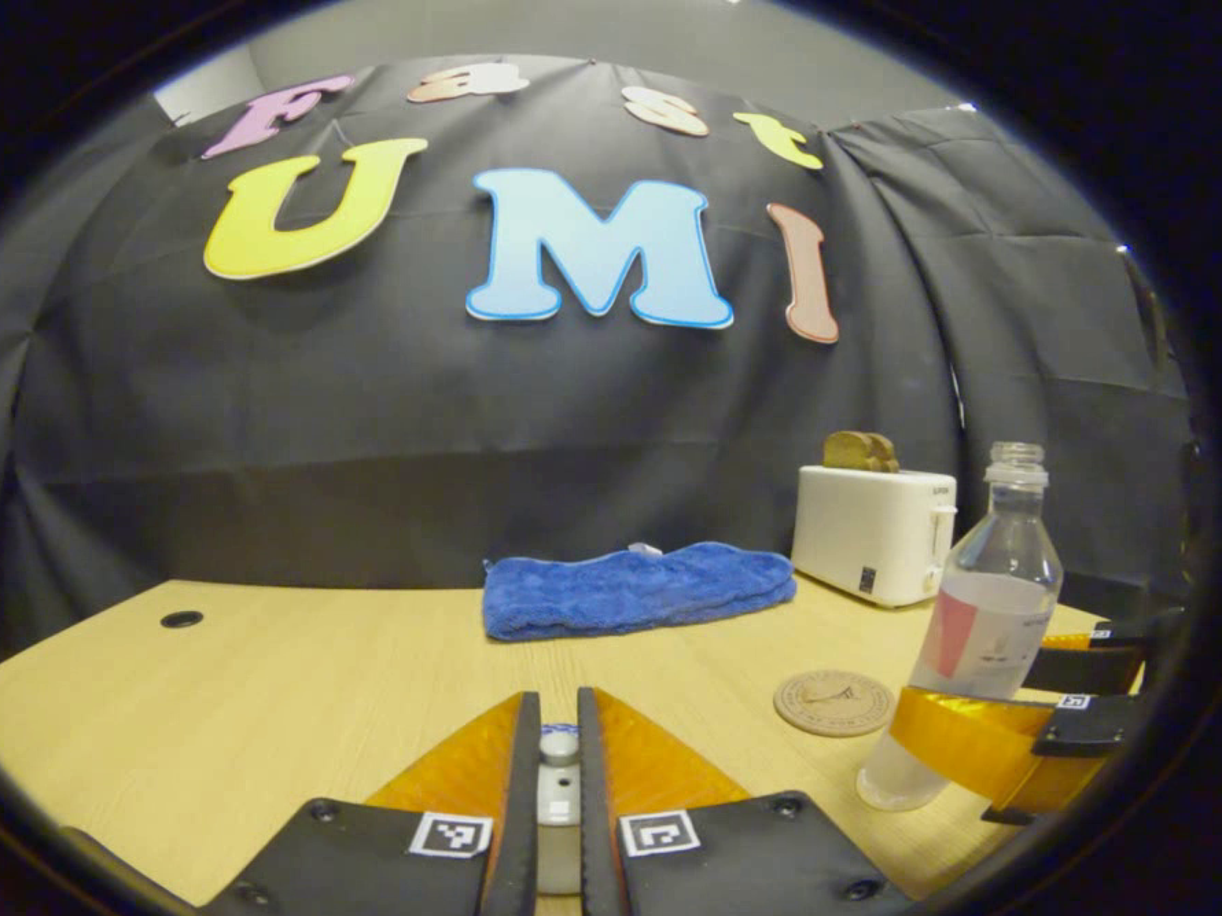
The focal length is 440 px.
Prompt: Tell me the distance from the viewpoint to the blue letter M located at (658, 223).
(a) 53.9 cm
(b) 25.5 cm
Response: (a) 53.9 cm

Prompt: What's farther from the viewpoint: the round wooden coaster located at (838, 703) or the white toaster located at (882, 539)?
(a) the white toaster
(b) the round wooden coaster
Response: (a) the white toaster

